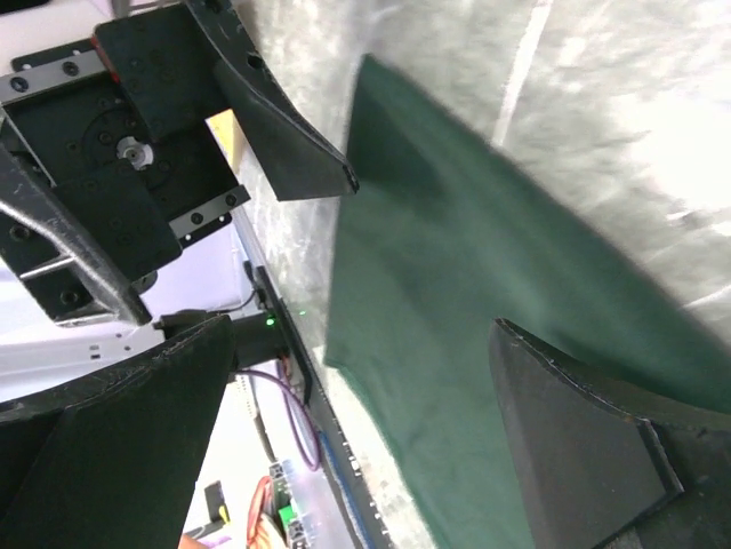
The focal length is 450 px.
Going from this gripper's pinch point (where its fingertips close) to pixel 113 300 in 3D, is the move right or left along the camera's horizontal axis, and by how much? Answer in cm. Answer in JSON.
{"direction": "left", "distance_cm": 7.3}

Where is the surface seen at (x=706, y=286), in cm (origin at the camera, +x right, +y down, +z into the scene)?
(8.2, 0.4, 10.9)

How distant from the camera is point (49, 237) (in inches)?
5.54

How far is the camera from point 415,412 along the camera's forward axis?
0.274 m

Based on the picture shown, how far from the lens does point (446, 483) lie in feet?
0.839

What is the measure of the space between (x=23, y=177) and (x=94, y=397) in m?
0.111

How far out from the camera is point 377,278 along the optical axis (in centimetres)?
27.9

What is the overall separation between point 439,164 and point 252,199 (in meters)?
0.449

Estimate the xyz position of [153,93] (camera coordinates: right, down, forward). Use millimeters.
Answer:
(-100, -81, 201)

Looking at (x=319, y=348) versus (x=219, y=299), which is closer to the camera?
(x=319, y=348)

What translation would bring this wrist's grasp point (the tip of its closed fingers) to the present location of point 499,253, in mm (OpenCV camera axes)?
(54, -26, 25)

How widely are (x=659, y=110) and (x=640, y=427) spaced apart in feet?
0.275

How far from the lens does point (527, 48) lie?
0.143 metres

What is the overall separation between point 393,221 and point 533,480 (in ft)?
0.518

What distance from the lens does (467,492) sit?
9.24 inches

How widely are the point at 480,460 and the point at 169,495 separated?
155 mm

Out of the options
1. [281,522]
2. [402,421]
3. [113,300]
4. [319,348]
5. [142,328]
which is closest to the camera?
[113,300]

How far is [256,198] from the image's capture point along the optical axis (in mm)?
581

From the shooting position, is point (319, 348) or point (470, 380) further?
point (319, 348)

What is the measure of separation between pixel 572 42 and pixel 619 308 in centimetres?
7.8

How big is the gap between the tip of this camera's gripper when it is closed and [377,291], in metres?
0.134

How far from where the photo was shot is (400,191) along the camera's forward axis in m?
0.228

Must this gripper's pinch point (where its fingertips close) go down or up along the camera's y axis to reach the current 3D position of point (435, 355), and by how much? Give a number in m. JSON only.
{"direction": "down", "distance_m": 0.025}

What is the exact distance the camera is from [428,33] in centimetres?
18.6

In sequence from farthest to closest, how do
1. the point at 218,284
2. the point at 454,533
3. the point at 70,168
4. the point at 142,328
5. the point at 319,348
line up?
the point at 218,284 → the point at 142,328 → the point at 319,348 → the point at 454,533 → the point at 70,168

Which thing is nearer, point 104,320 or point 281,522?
point 104,320

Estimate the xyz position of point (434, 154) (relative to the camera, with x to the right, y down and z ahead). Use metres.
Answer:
(0.026, -0.051, 0.196)
